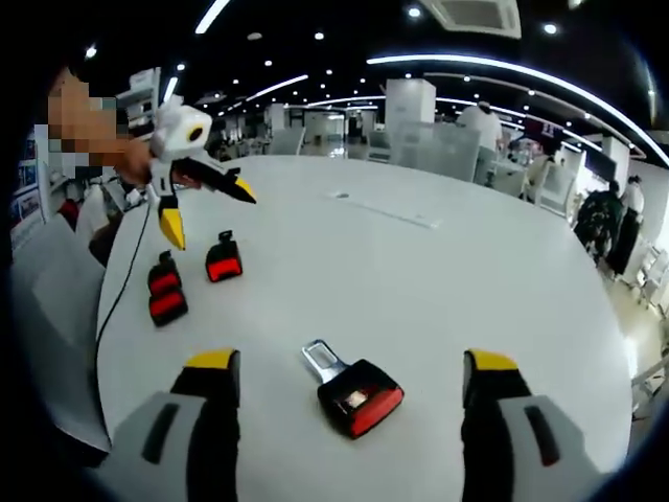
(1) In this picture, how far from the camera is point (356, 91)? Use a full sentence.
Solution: Point (356, 91) lies at roughly 522 cm from the camera.
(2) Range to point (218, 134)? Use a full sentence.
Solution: From where the picture was taken, point (218, 134) is about 516 cm away.
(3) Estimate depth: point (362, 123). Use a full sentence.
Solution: Point (362, 123) lies at roughly 535 cm from the camera.
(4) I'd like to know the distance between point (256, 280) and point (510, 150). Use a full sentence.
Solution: The segment joining point (256, 280) and point (510, 150) has a length of 595 cm.
